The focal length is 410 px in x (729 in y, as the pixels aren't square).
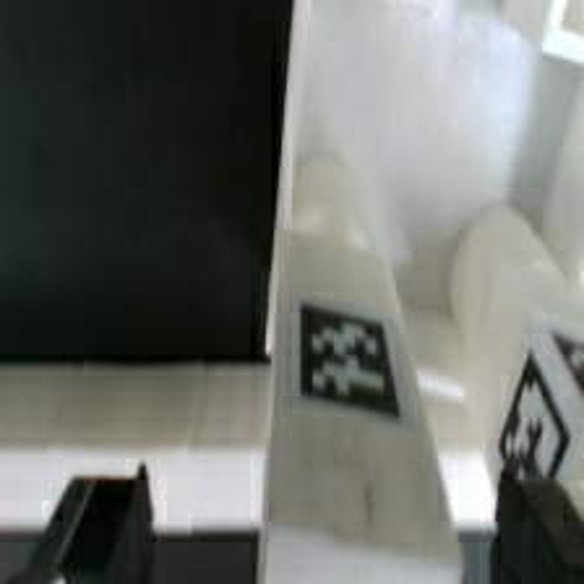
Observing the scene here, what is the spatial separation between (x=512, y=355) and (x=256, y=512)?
9.4 cm

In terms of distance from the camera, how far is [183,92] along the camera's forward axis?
0.14m

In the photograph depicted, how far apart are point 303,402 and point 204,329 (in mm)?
100

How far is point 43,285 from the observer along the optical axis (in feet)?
0.53

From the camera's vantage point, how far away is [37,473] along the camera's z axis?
15.1 cm

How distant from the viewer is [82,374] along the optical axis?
171mm

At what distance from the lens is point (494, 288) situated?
0.446ft

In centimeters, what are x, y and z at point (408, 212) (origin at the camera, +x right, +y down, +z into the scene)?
(4.2, -1.6, 15.5)

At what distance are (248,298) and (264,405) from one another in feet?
0.08

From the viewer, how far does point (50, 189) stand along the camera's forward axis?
152 mm

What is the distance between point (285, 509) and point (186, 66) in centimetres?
10.4

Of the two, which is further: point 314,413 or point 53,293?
point 53,293

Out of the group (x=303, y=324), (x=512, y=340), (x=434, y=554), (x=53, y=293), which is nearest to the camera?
(x=434, y=554)

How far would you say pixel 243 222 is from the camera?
0.514 feet

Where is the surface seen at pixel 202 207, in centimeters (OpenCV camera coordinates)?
(-3.5, -1.7, 15.5)

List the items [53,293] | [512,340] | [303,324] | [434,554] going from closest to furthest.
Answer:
1. [434,554]
2. [303,324]
3. [512,340]
4. [53,293]

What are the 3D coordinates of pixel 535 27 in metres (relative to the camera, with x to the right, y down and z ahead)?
(0.079, -0.048, 0.136)

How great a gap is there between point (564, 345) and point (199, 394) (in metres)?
0.12

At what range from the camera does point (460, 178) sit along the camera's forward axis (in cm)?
15.2

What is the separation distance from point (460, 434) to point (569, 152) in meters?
0.07

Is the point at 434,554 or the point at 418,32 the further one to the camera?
the point at 418,32

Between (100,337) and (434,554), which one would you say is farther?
(100,337)

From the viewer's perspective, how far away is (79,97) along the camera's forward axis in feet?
0.47
